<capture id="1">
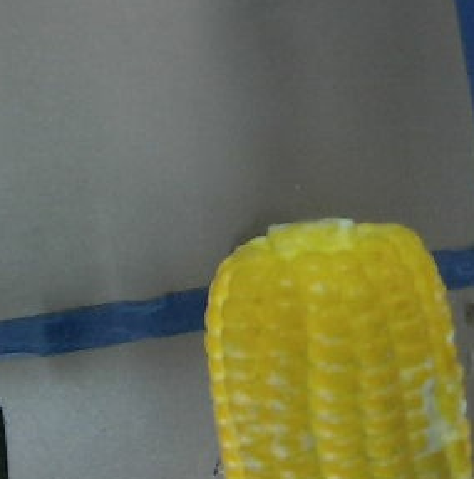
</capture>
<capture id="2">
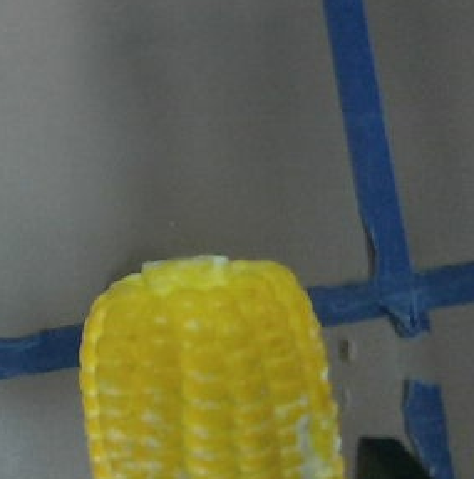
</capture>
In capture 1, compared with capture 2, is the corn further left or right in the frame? right
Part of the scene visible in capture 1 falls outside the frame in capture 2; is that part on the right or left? left
